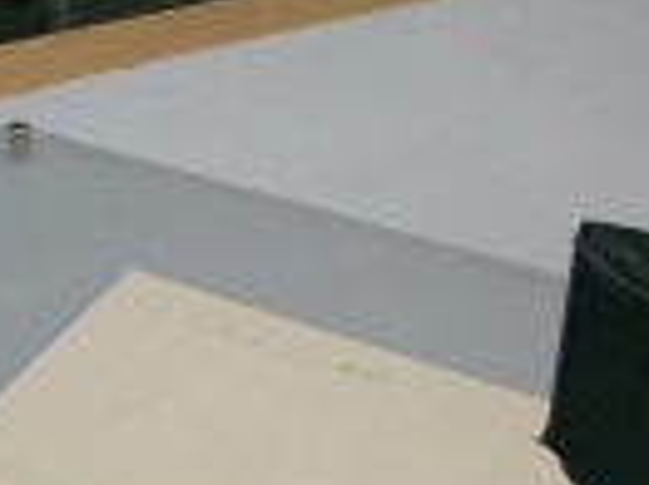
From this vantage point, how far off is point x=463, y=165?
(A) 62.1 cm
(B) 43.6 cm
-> B
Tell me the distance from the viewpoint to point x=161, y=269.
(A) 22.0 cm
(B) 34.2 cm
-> B
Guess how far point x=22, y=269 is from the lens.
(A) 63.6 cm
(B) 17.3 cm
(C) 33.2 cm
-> C
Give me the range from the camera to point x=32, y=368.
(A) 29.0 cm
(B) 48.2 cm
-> A
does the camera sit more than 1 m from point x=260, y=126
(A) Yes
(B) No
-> B
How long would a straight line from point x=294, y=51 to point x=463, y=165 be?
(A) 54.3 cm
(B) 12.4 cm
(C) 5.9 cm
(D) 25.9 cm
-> B
